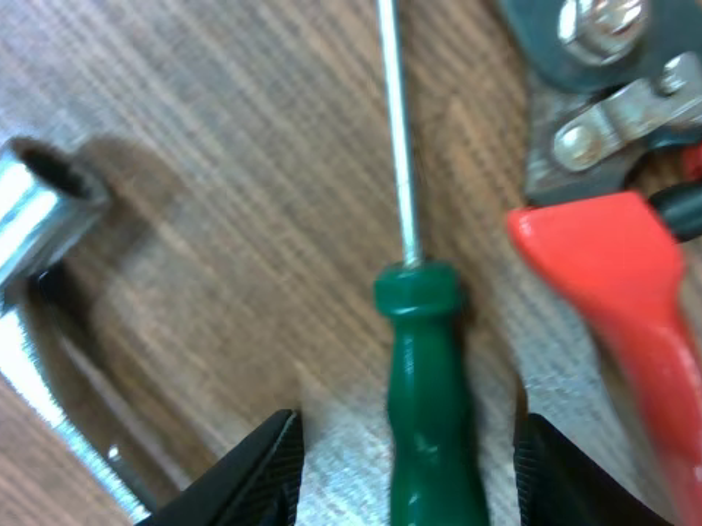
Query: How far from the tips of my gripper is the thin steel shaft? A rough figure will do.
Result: Approximately 8cm.
